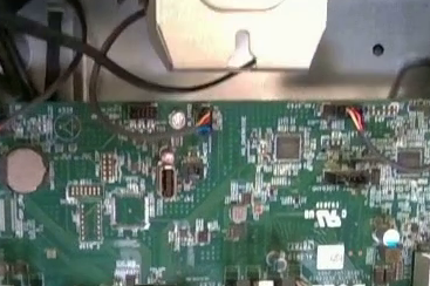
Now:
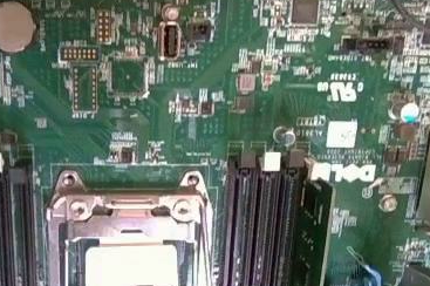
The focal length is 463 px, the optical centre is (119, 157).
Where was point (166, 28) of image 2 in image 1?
[164, 171]
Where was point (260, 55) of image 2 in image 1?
[250, 188]
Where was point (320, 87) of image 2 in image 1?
[307, 215]
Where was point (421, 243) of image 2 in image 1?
out of view
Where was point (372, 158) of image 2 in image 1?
[361, 278]
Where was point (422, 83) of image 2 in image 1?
[400, 209]
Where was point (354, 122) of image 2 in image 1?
[341, 246]
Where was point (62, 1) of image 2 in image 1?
[70, 146]
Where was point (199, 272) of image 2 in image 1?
out of view
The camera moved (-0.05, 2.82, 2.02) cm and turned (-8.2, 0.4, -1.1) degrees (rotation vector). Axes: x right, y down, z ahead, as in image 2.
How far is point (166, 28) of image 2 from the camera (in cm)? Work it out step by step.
In image 1: (164, 171)
Lens distortion: small
Without the rotation = (164, 171) rotated by (8.2, -0.4, 1.1) degrees = (161, 105)
Disparity in y = 105 - 28 = 77 px
Pixels from centre = 105 - 157 = -52 px
Depth = (focal length * move down - pixels from centre * move ahead) / disparity = (463 * 2.82 - (-52) * 2.02) / 77 = (1305.66 - (-105.04)) / 77 = 1410.7 / 77 = 18.3 cm
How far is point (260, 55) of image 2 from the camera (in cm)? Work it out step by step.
In image 1: (250, 188)
Lens distortion: small
Without the rotation = (250, 188) rotated by (8.2, -0.4, 1.1) degrees = (247, 124)
Disparity in y = 124 - 55 = 69 px
Pixels from centre = 124 - 157 = -33 px
Depth = (focal length * move down - pixels from centre * move ahead) / disparity = (463 * 2.82 - (-33) * 2.02) / 69 = (1305.66 - (-66.66)) / 69 = 1372.32 / 69 = 19.9 cm
